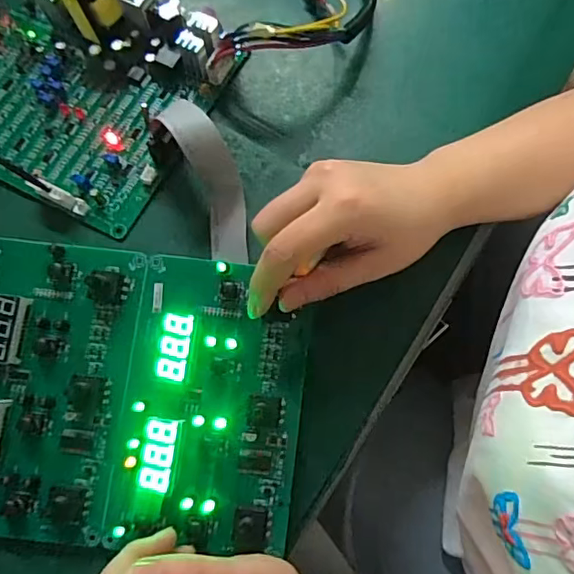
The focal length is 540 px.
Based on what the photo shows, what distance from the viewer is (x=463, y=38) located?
41.4 centimetres

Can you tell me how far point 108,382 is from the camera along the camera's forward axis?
0.32 meters

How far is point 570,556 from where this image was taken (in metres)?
0.20

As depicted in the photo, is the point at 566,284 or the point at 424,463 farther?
the point at 424,463

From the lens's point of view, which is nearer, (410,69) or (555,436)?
(555,436)

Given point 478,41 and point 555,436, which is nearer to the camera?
point 555,436

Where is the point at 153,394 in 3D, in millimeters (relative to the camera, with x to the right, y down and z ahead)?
(-76, 62, 319)

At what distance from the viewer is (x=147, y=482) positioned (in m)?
0.30

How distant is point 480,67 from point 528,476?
31.8 cm

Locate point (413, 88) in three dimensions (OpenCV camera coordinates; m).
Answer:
(0.098, -0.153, 0.406)

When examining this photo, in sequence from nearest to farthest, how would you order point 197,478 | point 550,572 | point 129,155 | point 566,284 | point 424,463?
point 550,572 → point 566,284 → point 197,478 → point 129,155 → point 424,463

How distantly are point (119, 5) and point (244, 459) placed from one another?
32.7 cm

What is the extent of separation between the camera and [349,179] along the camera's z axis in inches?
11.28

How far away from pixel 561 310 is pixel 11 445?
305mm

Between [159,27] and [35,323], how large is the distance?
0.23 metres

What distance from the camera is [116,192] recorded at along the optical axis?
1.249 ft

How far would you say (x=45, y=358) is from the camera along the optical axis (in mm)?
328

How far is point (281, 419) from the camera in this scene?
313mm

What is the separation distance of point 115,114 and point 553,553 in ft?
1.24

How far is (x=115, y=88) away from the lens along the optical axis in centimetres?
40.3

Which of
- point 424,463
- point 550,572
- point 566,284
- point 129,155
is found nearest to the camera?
point 550,572

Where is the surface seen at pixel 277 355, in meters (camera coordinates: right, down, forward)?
(-0.005, 0.040, 0.320)

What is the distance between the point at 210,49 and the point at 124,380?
0.774 ft
